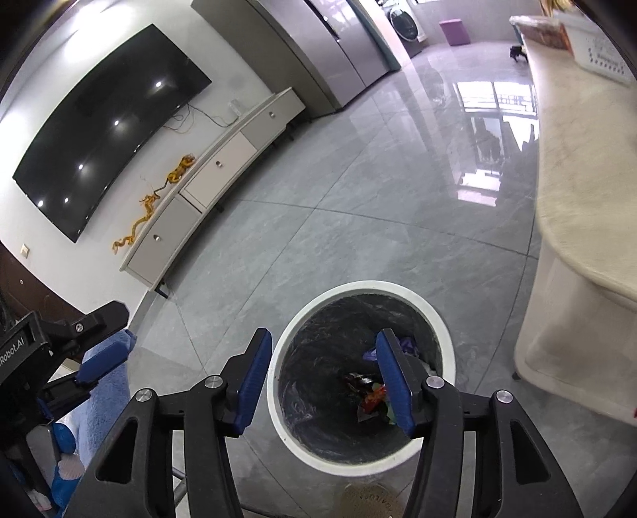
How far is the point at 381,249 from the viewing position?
67.9 cm

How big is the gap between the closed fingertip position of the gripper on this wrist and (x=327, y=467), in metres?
0.190

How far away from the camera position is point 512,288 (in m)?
0.417

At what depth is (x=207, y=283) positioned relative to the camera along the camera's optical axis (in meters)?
1.161

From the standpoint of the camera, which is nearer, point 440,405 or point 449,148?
point 440,405

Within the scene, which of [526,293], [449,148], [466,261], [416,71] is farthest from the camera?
[416,71]

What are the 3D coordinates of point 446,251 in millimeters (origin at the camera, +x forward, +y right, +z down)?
(562, 308, -51)

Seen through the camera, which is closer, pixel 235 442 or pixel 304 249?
pixel 235 442

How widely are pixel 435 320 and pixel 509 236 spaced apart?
1.434 ft

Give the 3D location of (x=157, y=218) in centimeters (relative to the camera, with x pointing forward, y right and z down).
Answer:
(126.2, -104.2, -33.4)

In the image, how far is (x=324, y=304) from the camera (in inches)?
13.51

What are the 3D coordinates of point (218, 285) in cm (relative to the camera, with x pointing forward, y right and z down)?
(108.1, -49.3, 6.6)

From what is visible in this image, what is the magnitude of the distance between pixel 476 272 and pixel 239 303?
31.72 inches

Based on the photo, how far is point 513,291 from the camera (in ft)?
1.350

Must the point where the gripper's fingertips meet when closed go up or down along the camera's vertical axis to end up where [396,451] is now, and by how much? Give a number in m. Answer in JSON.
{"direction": "down", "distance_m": 0.142}

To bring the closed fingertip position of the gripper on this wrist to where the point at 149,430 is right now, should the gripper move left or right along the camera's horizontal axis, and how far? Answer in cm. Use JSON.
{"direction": "left", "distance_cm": 5.2}

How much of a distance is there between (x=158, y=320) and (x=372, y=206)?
1.480 meters

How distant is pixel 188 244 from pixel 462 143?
73.29 inches

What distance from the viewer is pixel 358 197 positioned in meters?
0.869

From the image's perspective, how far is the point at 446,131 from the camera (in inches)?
32.49

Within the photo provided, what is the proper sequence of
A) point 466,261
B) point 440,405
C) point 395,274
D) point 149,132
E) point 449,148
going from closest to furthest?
point 440,405 < point 466,261 < point 395,274 < point 449,148 < point 149,132

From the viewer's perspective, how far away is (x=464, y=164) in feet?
2.215

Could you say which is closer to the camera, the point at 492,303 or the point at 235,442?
the point at 492,303

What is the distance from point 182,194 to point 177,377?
1094 millimetres

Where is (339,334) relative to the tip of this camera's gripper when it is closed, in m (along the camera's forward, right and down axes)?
(0.243, 0.024, 0.061)

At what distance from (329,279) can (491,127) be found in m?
0.906

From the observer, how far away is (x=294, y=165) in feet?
4.501
